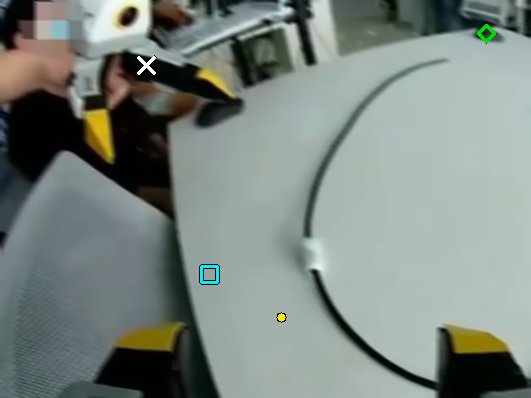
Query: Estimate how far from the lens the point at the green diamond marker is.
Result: about 0.576 metres
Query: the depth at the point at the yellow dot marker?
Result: about 0.234 metres
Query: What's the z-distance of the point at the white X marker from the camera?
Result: about 0.269 metres
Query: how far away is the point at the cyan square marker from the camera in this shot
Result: about 0.289 metres
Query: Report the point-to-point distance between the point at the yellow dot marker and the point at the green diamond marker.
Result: about 0.968 metres
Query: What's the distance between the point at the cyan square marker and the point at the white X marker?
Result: about 0.233 metres
